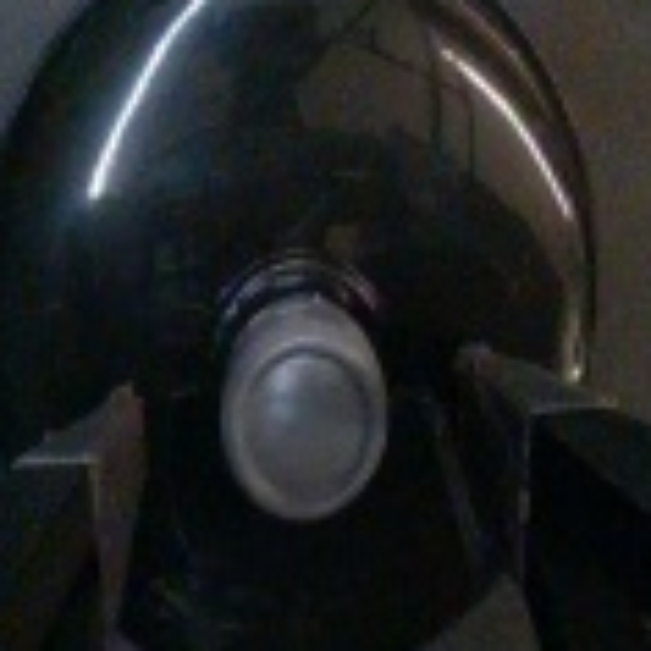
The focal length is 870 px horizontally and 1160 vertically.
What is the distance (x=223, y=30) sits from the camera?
5.40 inches

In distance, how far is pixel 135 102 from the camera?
138 millimetres

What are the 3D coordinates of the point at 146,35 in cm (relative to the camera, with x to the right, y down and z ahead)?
(-2.9, -3.5, 13.8)

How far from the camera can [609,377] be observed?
0.576ft

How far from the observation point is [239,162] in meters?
0.14

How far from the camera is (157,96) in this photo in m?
0.14

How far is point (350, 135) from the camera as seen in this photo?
5.54 inches

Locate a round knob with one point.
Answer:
(300, 399)

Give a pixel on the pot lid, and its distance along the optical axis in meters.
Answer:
(206, 113), 0.138 meters

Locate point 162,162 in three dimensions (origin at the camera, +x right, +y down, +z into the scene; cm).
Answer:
(-2.6, -2.0, 13.9)

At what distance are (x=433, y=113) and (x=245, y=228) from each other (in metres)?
0.03

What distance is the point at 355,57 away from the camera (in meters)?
0.14

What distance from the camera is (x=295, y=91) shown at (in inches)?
5.47
